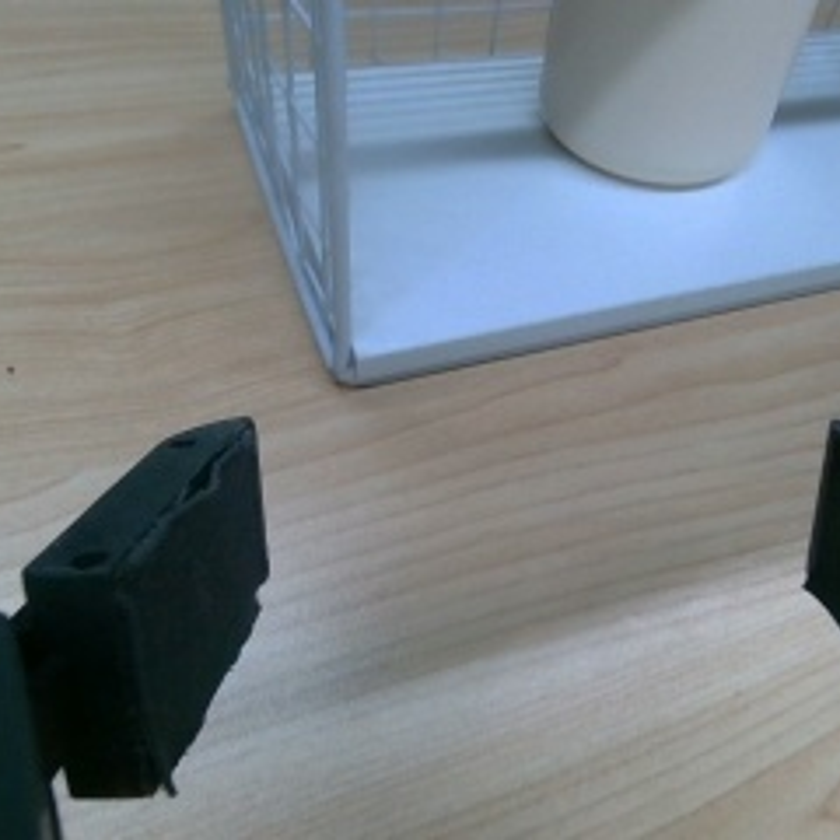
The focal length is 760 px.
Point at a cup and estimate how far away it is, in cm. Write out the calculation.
Position in the image: (673, 82)
Opposite edges: (540, 94), (778, 94)
Size in pixels = 778 - 540 = 238 px
Physical size ≈ 7.9 cm
Depth = focal length * physical size / size in pixels = 760 * 7.9 / 238 = 25.2 cm
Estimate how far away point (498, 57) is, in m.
0.314
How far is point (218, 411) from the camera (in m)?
0.208
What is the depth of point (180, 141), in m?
0.284
